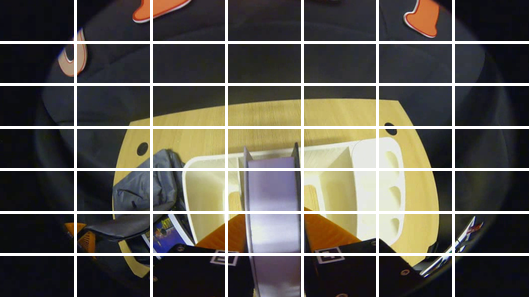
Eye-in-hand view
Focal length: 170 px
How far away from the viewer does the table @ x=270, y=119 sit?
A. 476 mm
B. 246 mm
A
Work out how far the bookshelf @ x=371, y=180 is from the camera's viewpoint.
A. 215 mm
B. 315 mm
A
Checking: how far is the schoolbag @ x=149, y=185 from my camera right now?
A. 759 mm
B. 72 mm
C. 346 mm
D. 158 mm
C
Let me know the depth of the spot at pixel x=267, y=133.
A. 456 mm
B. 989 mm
A
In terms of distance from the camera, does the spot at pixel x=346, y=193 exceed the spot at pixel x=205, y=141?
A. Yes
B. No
B
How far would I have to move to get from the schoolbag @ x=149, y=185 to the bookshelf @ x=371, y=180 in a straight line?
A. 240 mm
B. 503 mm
B
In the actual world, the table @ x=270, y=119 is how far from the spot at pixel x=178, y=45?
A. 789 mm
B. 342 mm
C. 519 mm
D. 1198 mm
B
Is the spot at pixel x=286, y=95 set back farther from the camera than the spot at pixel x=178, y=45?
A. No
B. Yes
B
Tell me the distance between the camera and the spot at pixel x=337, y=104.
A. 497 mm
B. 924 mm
A
